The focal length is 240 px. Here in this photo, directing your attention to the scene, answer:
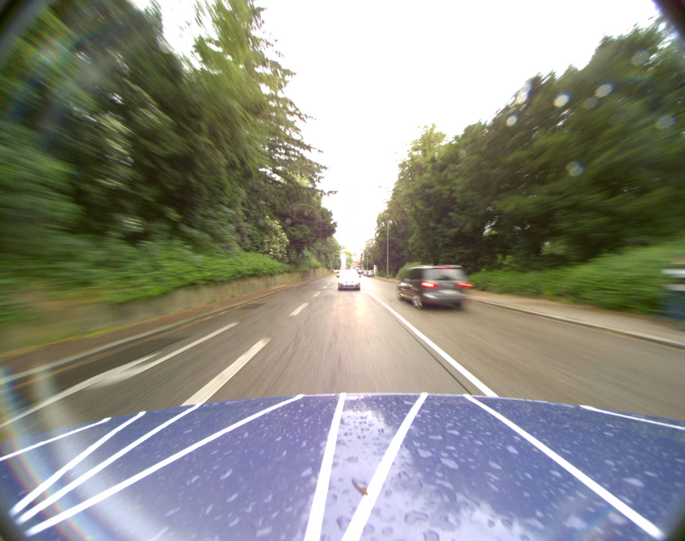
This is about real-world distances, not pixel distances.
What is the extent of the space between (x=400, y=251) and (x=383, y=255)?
3693 millimetres

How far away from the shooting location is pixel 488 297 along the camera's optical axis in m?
12.3

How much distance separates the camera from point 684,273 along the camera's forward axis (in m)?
4.89

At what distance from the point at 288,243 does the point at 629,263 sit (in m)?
21.8

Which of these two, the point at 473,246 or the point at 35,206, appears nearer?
the point at 35,206

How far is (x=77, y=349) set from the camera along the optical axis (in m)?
5.15

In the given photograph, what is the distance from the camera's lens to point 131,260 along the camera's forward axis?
296 inches

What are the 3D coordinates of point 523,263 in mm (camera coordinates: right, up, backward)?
(8848, 459, -11847)

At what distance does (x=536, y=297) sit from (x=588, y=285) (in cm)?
244

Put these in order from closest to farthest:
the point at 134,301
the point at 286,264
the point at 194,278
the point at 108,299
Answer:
1. the point at 108,299
2. the point at 134,301
3. the point at 194,278
4. the point at 286,264

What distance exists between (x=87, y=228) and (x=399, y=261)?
3527 centimetres

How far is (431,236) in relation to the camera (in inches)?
780

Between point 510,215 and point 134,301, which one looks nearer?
point 134,301

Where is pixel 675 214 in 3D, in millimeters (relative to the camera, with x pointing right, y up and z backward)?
(11011, 1950, -7997)

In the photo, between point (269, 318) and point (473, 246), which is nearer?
point (269, 318)

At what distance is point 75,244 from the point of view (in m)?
7.06

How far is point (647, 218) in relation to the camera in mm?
8237

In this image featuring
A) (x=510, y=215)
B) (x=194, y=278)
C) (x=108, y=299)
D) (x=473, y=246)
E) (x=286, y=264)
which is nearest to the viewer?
(x=108, y=299)

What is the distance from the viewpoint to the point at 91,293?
19.9ft

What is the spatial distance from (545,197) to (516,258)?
12.1 ft

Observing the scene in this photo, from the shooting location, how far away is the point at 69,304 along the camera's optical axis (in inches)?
214

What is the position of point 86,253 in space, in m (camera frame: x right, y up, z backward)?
(-6.68, 0.50, -6.23)

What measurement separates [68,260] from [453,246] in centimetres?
1934
